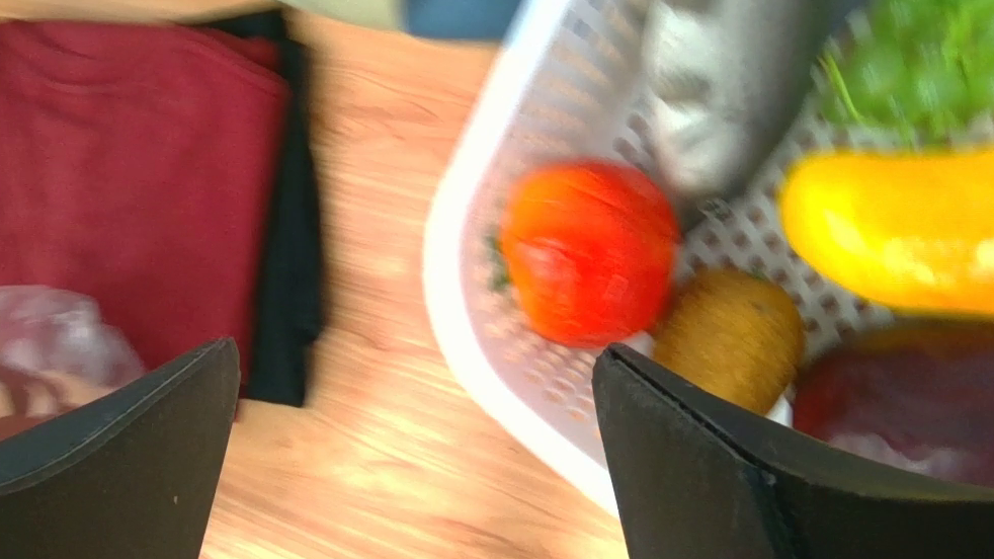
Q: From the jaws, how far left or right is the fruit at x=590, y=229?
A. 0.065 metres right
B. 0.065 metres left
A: A
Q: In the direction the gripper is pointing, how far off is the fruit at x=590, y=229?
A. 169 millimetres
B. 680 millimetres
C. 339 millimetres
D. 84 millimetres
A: D
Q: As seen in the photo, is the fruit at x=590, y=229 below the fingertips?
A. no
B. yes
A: A
